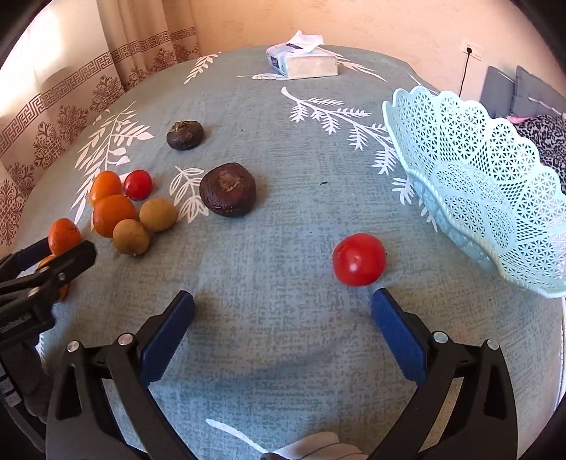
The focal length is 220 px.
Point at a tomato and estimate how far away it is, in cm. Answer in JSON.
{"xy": [358, 259], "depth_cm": 9.9}
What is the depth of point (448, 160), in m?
0.16
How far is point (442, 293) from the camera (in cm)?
10.1
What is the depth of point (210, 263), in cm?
12.6
